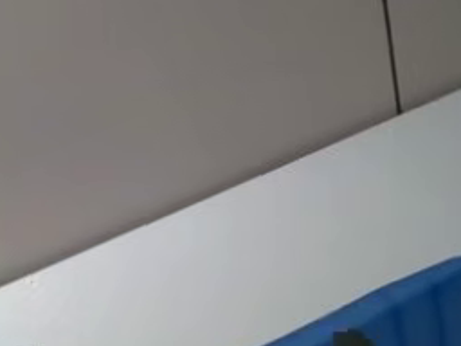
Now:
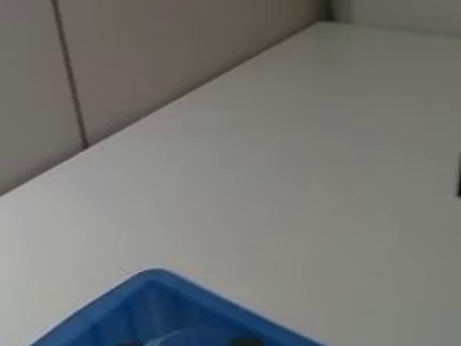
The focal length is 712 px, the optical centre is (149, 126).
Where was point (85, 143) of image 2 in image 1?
[400, 107]
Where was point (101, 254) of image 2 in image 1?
[409, 230]
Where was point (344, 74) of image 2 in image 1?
out of view
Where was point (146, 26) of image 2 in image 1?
out of view
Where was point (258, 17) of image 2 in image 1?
out of view
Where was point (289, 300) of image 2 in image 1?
out of view
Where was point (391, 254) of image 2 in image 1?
out of view
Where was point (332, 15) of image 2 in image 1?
out of view
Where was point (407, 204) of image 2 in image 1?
out of view
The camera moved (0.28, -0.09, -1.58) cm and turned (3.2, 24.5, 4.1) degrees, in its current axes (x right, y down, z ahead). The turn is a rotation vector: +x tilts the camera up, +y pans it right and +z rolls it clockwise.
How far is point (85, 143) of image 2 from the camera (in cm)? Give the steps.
Same point in image 1: (400, 107)
Lens distortion: small
With the camera's turn undone = (400, 107) rotated by (-3.2, -24.5, -4.1) degrees = (85, 141)
Disparity in y = 141 - 143 = -2 px, too small to triangulate
Depth ≈ 72.2 cm
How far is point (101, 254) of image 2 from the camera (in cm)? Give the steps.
Same point in image 1: (409, 230)
Lens distortion: small
With the camera's turn undone = (409, 230) rotated by (-3.2, -24.5, -4.1) degrees = (102, 257)
Disparity in y = 257 - 254 = 3 px, too small to triangulate
Depth ≈ 54.0 cm
